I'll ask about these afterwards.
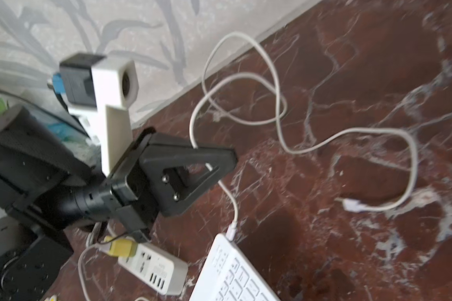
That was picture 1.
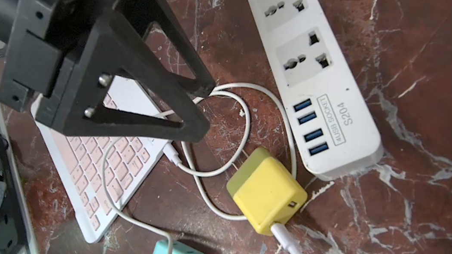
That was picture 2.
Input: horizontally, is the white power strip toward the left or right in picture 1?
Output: Left.
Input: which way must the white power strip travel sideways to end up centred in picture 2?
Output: Left.
